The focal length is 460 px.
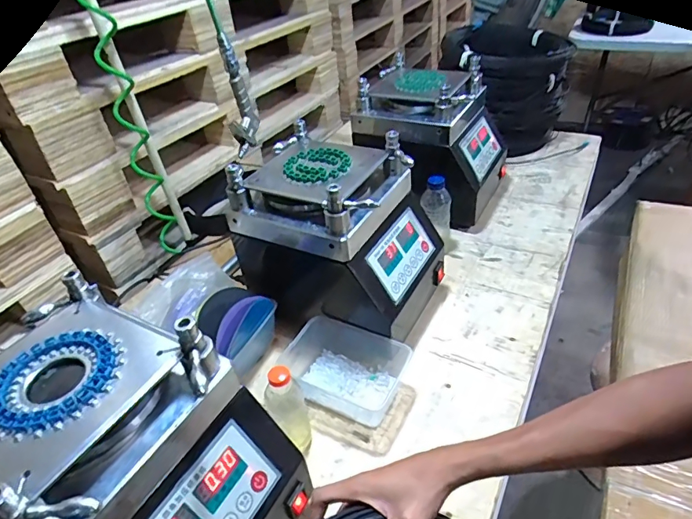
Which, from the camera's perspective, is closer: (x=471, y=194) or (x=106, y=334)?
(x=106, y=334)

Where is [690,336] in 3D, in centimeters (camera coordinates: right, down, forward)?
(65.3, 14.7, 87.0)

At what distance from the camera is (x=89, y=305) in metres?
0.50

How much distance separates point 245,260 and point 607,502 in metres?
0.66

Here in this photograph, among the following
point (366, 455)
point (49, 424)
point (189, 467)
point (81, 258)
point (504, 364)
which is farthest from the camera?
point (81, 258)

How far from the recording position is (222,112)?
3.722 ft

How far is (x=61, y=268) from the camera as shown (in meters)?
0.91

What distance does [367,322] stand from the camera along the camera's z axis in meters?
0.69

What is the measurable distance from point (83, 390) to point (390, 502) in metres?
0.29

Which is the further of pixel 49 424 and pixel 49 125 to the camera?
pixel 49 125

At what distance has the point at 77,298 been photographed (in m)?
0.50

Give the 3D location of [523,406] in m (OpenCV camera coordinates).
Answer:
(0.256, 0.212, 0.662)

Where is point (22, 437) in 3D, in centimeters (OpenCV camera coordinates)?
(-25.9, 14.3, 36.7)

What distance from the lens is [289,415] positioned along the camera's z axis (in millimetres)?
615

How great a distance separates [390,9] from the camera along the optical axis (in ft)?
5.53

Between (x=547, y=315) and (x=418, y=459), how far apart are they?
43.3 centimetres

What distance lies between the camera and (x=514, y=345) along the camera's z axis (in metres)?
0.74

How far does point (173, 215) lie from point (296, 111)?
52.3 cm

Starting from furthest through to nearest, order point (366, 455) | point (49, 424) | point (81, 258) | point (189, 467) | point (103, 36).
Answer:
1. point (81, 258)
2. point (103, 36)
3. point (366, 455)
4. point (189, 467)
5. point (49, 424)

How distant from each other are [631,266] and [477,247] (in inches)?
16.86

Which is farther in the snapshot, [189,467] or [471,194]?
[471,194]

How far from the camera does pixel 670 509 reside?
25.77 inches

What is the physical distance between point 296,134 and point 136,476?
1.876 feet
